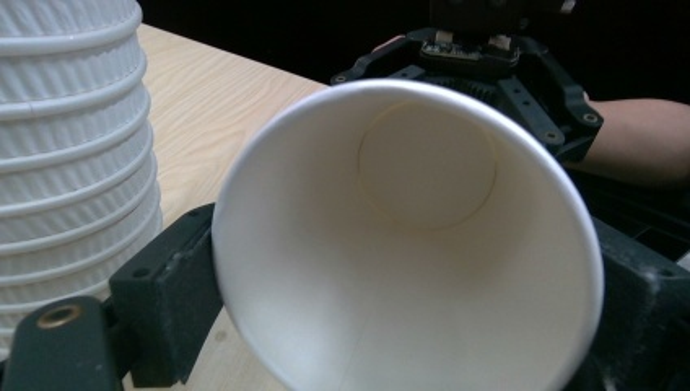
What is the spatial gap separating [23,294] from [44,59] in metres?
0.08

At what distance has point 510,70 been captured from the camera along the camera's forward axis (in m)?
0.17

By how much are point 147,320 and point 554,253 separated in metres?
0.08

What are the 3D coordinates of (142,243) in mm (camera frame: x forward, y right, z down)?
(146, -85, 20)

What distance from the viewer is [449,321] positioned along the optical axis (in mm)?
88

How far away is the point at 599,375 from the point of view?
0.203 feet

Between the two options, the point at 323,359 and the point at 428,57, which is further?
the point at 428,57

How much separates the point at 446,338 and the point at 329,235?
1.58 inches

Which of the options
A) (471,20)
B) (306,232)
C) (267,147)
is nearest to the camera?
(267,147)

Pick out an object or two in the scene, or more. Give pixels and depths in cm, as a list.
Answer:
- cup [407,243]: 11.7 cm

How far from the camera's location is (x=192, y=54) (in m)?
0.48

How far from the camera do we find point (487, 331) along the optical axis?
80mm

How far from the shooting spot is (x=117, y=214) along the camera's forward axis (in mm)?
125

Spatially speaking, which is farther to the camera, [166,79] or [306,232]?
[166,79]

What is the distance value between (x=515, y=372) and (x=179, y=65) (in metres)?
0.49

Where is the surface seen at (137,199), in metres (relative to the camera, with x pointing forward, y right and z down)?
(0.133, -0.078, 0.001)

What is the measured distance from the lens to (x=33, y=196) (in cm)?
9.9

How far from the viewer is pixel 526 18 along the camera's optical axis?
16.7 centimetres
